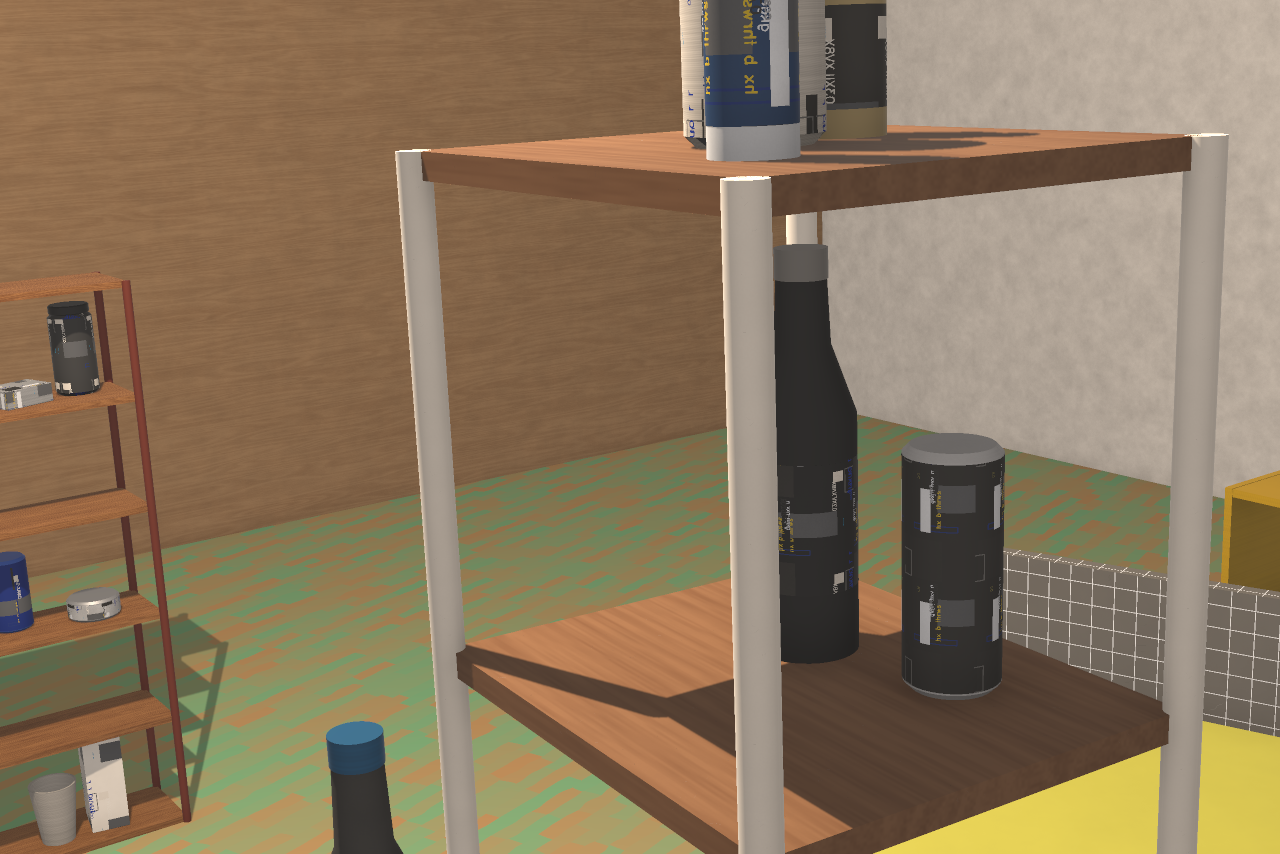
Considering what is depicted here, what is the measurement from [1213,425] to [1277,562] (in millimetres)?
1182

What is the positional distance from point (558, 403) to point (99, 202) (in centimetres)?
154.6

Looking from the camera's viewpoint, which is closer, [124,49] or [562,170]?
[562,170]

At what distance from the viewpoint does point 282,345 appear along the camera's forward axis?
4.469 m

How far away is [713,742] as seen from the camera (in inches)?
31.82

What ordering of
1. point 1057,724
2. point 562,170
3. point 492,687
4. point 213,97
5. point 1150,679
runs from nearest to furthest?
point 562,170, point 1057,724, point 492,687, point 1150,679, point 213,97

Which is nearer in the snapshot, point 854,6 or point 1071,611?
point 854,6

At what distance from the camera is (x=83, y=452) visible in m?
4.192

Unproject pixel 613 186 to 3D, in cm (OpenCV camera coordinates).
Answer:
(-1.2, -10.6, 70.8)

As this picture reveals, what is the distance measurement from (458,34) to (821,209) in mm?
4160

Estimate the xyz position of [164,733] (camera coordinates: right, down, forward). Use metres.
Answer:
(-0.935, 0.603, 3.163)

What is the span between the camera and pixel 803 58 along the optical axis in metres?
0.778

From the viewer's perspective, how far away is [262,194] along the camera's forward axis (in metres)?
4.362

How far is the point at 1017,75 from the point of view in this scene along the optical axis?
4.766m

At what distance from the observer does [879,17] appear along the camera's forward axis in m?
0.830

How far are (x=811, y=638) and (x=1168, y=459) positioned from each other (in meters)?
3.916

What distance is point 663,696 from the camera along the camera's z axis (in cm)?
86.8
